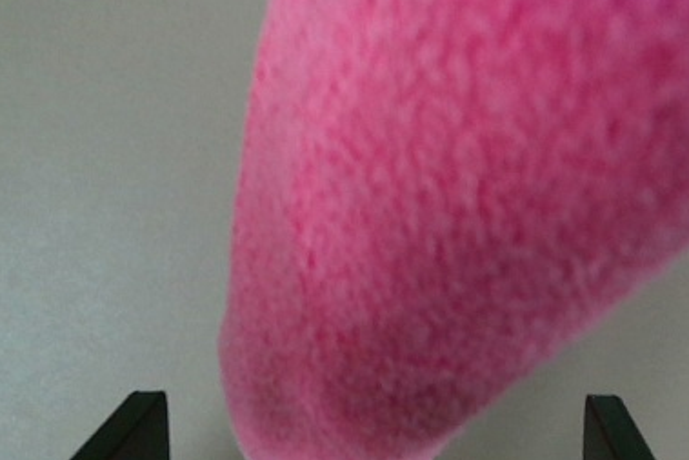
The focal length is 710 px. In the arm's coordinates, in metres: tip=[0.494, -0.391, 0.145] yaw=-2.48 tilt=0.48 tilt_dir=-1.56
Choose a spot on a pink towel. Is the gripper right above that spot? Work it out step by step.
Pink towel: at (564, 48)
Spot straight below the gripper: (379, 410)
Error right in the image ≈ -0.002 m
Error up in the image ≈ 0.047 m
Image right, in the arm's axes = (cos(yaw), sin(yaw)) = (cos(-2.48), sin(-2.48)) = (-0.789, -0.614)
Image up, in the arm's axes = (-sin(yaw), cos(yaw)) = (0.614, -0.789)
Move = error right · image right + error up · image up = -0.002 · (-0.789, -0.614) + 0.047 · (0.614, -0.789) = (0.030, -0.036) m
Target = tip + move = (0.494, -0.391) + (0.030, -0.036) = (0.524, -0.427) m
Length of the move = √(0.030² + (-0.036)²) = 0.047 m
Lined up (within 0.02 m)? 0.047 ≥ 0.02, so no
